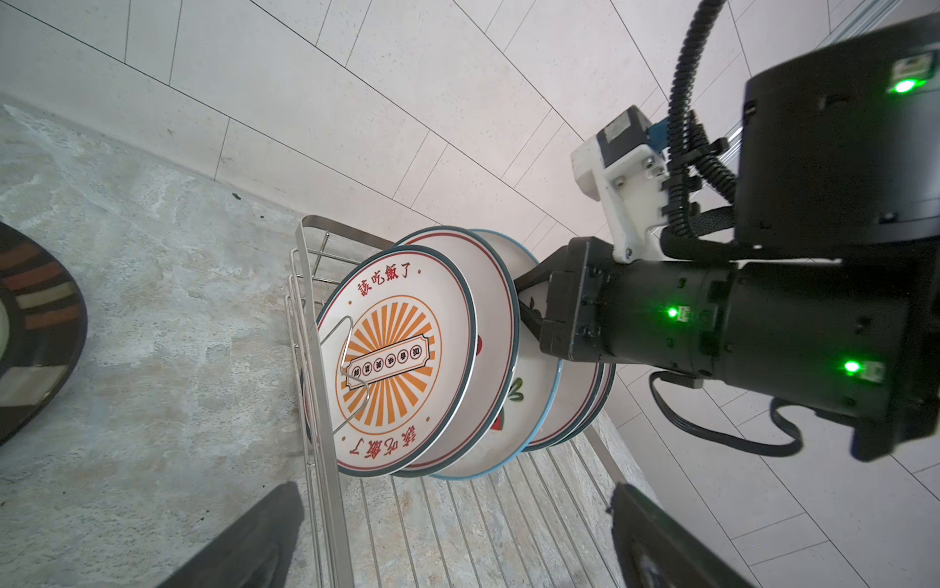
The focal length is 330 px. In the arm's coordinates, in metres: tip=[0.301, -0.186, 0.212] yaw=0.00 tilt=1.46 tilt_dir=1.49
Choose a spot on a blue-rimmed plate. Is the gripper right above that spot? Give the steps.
Blue-rimmed plate: at (534, 387)
Spot straight below the gripper: below the image
Offset right in the image: about 0.104 m
Offset up in the image: about 0.127 m
Image right, in the arm's axes = (cos(yaw), sin(yaw)) = (cos(0.00), sin(0.00)) = (1.000, 0.000)
Image up, in the arm's axes = (-sin(yaw), cos(yaw)) = (0.000, 1.000)
Move = offset right * image right + offset up * image up = 0.104 * (1.000, 0.000) + 0.127 * (0.000, 1.000) = (0.104, 0.127) m
Target = tip + move = (0.301, -0.186) + (0.104, 0.127) = (0.405, -0.059) m
Distance to move = sqrt(0.104^2 + 0.127^2) = 0.164 m
Lined up (within 0.02 m)? 0.164 >= 0.02, so no
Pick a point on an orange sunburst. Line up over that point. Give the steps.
Orange sunburst: at (392, 356)
Spot straight below the gripper: below the image
Offset right in the image: about 0.011 m
Offset up in the image: about 0.160 m
Image right, in the arm's axes = (cos(yaw), sin(yaw)) = (cos(0.00), sin(0.00)) = (1.000, 0.000)
Image up, in the arm's axes = (-sin(yaw), cos(yaw)) = (0.000, 1.000)
Move = offset right * image right + offset up * image up = 0.011 * (1.000, 0.000) + 0.160 * (0.000, 1.000) = (0.011, 0.160) m
Target = tip + move = (0.301, -0.186) + (0.011, 0.160) = (0.312, -0.026) m
Distance to move = sqrt(0.011^2 + 0.160^2) = 0.160 m
Lined up before moving (within 0.02 m)? 0.160 >= 0.02, so no
